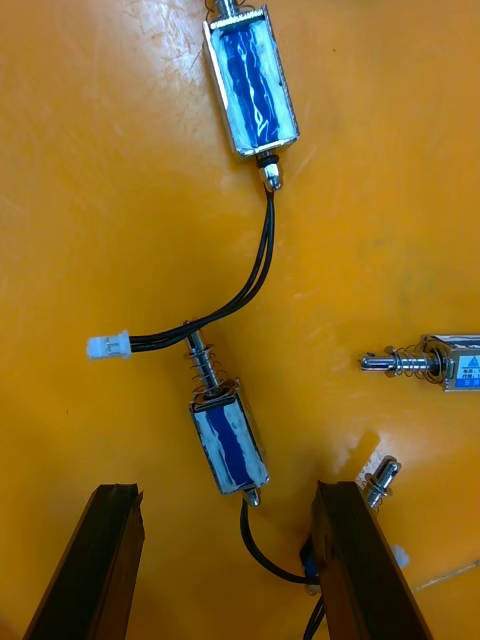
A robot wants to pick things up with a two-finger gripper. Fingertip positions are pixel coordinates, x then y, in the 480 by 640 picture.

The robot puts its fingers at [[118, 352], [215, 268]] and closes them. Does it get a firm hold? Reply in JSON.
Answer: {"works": false, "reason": "slips"}

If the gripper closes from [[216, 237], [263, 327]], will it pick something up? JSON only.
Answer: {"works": true}

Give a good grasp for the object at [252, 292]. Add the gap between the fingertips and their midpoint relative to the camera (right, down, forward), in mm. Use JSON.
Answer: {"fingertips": [[142, 236], [245, 366]], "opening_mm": 46, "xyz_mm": [-9, -2, 109]}

